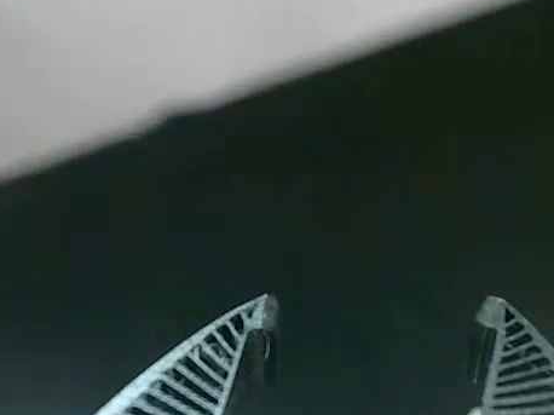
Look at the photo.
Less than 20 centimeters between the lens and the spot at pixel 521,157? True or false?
False
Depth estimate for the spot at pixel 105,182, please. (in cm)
It's 56.3 centimeters away.
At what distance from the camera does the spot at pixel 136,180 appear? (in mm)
Depth: 538 millimeters.
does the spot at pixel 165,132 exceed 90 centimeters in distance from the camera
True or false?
False
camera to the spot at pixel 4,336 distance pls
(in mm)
Maybe 507 millimeters.
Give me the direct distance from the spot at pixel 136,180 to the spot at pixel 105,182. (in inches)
Approximately 1.7 inches.
